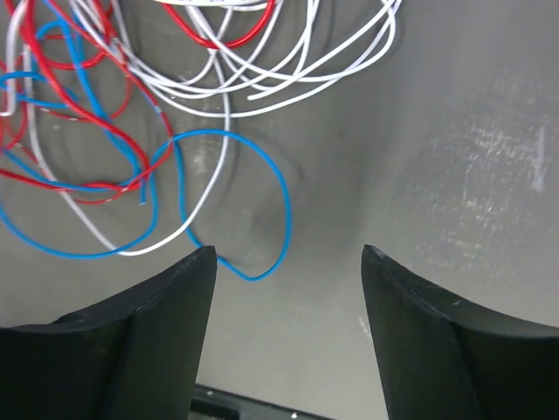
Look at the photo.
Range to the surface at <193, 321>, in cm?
The surface at <193, 321> appears at a camera distance of 11.6 centimeters.
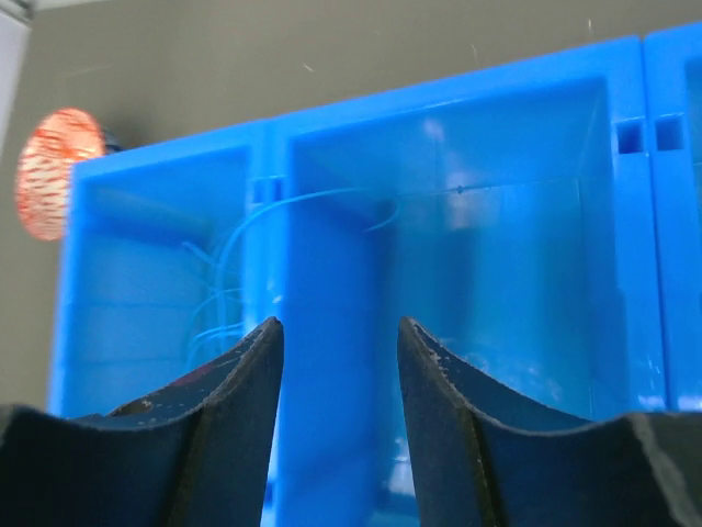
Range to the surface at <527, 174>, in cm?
The surface at <527, 174> appears at a camera distance of 24.2 centimeters.
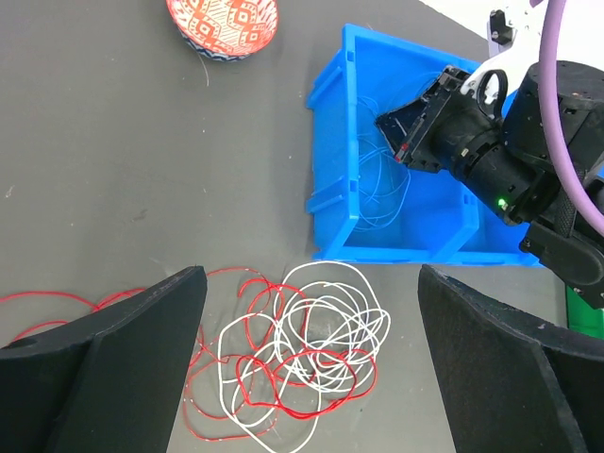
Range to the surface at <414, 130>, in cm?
The surface at <414, 130> appears at a camera distance of 35.4 centimeters.
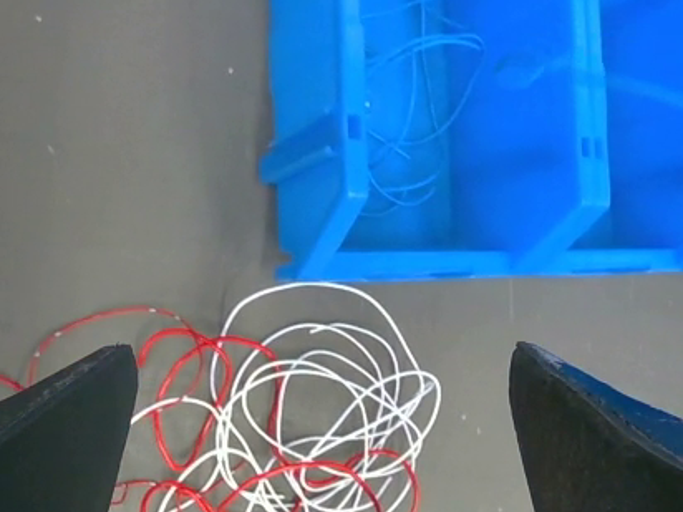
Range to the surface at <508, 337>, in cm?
The surface at <508, 337> appears at a camera distance of 46.3 centimeters.
